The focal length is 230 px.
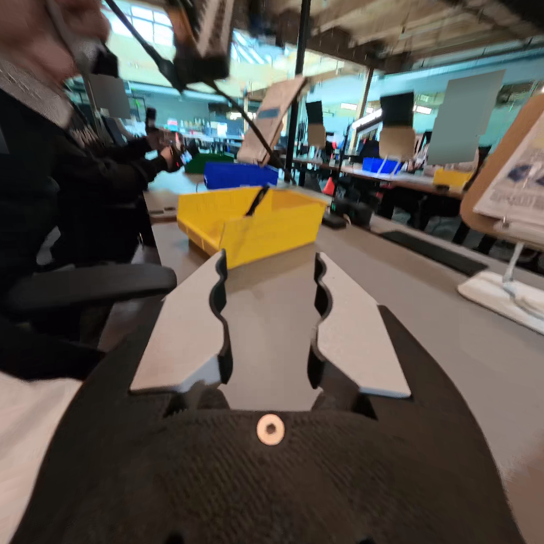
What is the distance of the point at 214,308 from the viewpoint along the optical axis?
9.0 cm

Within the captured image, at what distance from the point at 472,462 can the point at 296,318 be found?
296 mm

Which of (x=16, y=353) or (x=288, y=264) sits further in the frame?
(x=288, y=264)

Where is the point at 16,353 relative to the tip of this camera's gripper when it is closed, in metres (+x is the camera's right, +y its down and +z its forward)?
(-0.265, 0.099, 0.084)

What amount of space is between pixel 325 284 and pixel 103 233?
1.05 m

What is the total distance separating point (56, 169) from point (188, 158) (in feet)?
1.93

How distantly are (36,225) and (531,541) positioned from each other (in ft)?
1.75

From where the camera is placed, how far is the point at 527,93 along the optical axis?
4439mm

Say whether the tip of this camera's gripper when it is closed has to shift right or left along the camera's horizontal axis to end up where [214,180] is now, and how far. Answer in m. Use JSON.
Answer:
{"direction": "left", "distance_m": 0.221}

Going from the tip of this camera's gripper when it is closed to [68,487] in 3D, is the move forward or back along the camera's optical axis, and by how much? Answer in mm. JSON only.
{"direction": "back", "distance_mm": 108}

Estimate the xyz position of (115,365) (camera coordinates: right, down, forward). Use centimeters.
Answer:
(-4.6, 2.7, 6.7)

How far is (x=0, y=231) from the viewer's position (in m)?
0.25

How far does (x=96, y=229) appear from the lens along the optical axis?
864 mm

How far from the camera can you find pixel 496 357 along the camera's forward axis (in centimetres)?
30.4

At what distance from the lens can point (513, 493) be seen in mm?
183

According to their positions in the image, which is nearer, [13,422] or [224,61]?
[13,422]

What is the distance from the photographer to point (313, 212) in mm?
526

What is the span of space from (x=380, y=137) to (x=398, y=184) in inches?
18.76

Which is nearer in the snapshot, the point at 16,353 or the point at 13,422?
the point at 13,422

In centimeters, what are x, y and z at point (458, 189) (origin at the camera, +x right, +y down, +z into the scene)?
(129.7, -57.4, 159.2)

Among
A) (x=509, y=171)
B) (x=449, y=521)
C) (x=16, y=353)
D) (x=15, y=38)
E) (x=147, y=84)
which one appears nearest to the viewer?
(x=449, y=521)

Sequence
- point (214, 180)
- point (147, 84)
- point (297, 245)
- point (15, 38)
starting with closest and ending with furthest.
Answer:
1. point (15, 38)
2. point (297, 245)
3. point (214, 180)
4. point (147, 84)

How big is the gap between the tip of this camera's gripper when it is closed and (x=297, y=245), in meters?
0.41

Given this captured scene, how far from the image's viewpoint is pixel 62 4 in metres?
0.18

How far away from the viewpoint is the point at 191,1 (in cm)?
19.8

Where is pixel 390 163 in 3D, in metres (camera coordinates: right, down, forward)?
(1.062, -0.976, 2.050)

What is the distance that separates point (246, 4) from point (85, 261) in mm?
6413
